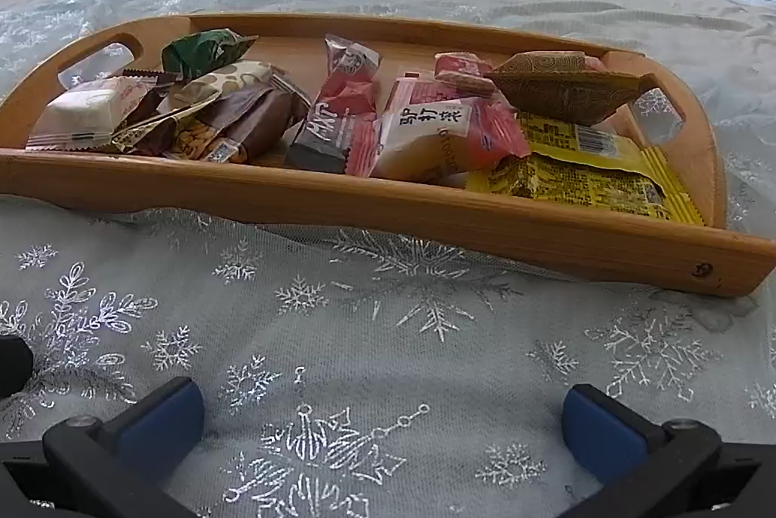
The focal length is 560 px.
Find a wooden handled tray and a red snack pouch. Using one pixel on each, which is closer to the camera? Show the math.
Wooden handled tray: pixel (587, 243), depth ≈ 17.7 cm
Red snack pouch: pixel (433, 141), depth ≈ 20.5 cm
Depths: 17.7 < 20.5
Closer: wooden handled tray
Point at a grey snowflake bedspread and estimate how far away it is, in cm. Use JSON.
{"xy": [383, 382], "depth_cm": 15.0}
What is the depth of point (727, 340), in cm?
15.8
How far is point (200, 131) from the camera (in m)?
0.239
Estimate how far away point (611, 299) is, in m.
0.176
